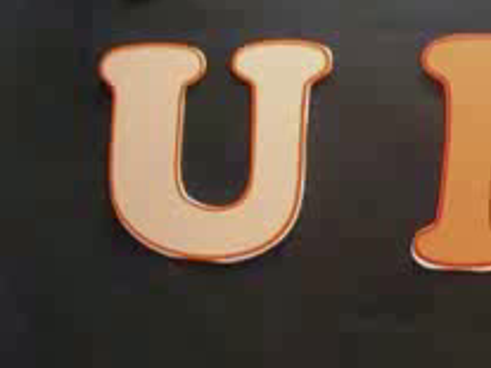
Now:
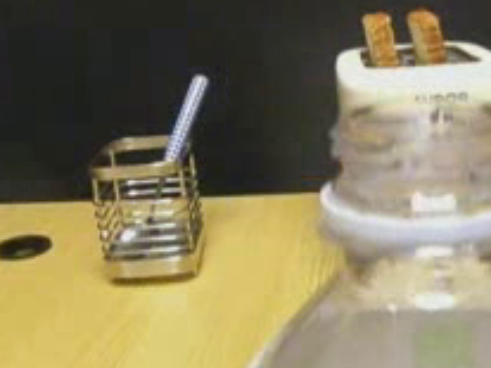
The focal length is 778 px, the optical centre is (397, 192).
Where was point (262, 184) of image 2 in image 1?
out of view
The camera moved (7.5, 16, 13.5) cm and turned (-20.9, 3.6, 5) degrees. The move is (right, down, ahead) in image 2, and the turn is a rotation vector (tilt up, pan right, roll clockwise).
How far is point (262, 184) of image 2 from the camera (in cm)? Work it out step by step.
In image 1: out of view, so can't triangulate
Depth by eye: about 79.7 cm
